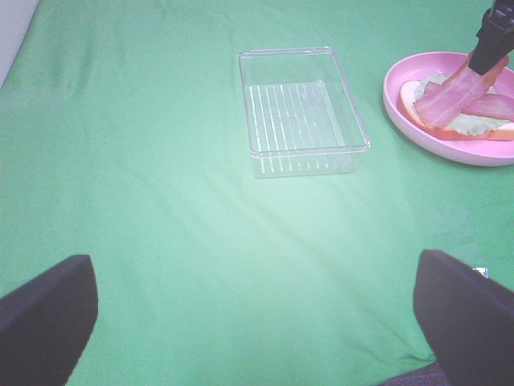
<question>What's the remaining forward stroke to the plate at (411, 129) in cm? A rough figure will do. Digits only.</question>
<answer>36</answer>
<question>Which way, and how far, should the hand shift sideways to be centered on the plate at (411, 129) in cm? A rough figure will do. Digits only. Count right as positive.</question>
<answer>19</answer>
